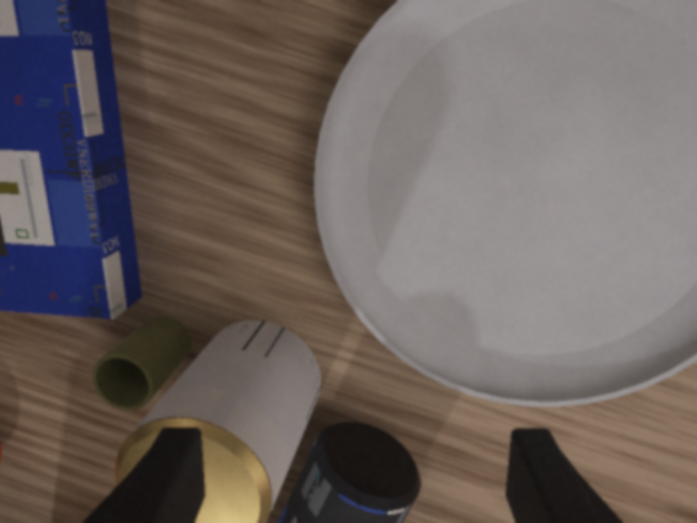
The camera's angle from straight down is 22 degrees.
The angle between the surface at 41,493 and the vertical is 90 degrees.
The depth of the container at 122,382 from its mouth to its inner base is 1.8 inches.
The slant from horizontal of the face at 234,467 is 1 degree.
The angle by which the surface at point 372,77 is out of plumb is 70 degrees.
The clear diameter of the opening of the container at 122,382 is 1.2 inches.
